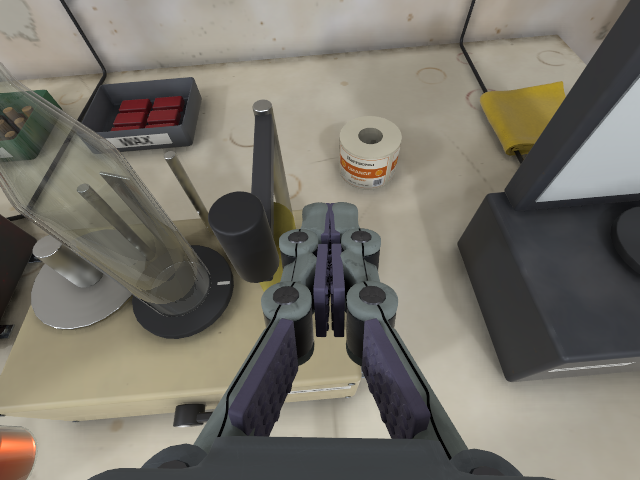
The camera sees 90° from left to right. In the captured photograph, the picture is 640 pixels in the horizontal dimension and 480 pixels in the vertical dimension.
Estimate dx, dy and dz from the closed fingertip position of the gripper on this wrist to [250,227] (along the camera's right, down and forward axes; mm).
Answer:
(-31, -6, -19)

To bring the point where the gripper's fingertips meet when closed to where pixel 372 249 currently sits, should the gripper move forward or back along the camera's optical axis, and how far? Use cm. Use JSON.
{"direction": "back", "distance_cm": 2.5}

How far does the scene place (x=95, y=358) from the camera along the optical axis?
0.305 metres

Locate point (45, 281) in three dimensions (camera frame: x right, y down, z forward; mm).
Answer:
(-297, 45, 347)

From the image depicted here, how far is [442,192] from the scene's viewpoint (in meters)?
0.547

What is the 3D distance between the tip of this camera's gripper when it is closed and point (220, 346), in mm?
218

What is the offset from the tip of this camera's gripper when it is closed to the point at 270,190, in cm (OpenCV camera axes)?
(-3.4, -3.0, 5.0)

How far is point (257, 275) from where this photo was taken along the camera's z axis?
0.149 metres

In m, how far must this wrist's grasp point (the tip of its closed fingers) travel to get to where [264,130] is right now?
0.115

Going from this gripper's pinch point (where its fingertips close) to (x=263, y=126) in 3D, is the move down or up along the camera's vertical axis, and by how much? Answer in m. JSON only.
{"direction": "up", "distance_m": 0.078}

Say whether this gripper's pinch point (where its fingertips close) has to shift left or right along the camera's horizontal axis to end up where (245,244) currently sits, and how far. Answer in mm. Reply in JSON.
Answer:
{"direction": "left", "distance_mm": 34}

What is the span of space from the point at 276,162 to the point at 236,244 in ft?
0.503

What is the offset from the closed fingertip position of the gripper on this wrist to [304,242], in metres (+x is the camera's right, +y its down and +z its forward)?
(-0.010, 0.000, -0.022)

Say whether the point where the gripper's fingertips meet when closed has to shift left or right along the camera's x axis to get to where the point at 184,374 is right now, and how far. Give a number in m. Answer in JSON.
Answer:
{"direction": "left", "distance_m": 0.129}

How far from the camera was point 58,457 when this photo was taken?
0.366 m

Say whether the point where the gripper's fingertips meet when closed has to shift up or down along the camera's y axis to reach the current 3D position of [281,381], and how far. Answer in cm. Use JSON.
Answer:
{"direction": "down", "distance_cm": 3.7}

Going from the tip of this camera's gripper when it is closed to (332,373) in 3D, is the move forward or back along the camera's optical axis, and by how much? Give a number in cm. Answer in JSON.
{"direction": "forward", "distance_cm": 14.9}

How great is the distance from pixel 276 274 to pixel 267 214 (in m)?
0.049

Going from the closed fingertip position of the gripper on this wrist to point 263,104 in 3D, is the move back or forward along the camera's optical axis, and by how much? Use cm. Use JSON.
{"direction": "forward", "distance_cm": 8.6}
